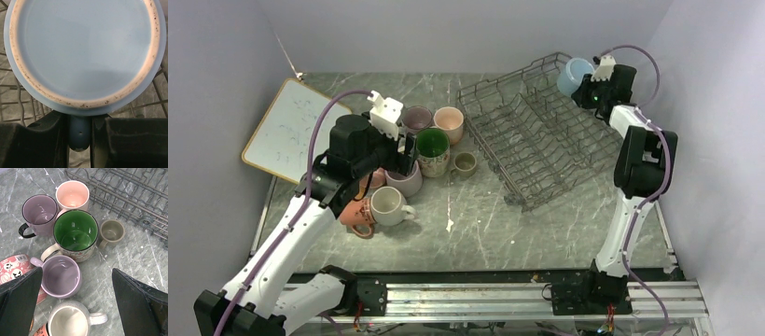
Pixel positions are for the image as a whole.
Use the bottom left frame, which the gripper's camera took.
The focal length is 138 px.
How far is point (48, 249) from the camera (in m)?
0.304
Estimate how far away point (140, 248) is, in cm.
40.3
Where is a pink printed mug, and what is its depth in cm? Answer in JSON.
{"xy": [12, 271], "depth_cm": 29.9}
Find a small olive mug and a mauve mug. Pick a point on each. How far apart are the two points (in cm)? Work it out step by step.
Small olive mug: at (111, 231), depth ≈ 40.5 cm
Mauve mug: at (40, 213), depth ≈ 40.2 cm
Difference in the image plane ≈ 21.8 cm
Depth difference = 40.5 - 40.2 = 0.3 cm
Total distance = √(difference in the image plane² + depth difference²) = √(21.8² + 0.3²) = 21.8 cm
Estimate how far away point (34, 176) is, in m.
0.480
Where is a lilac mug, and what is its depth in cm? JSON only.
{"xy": [61, 276], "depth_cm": 38.0}
